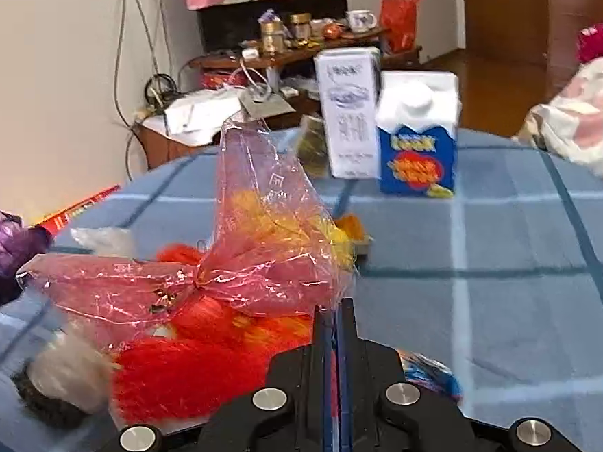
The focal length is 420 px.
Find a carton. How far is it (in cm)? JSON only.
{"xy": [420, 104], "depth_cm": 35.3}
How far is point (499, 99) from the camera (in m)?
2.67
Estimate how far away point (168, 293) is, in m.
0.14
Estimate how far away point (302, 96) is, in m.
1.51
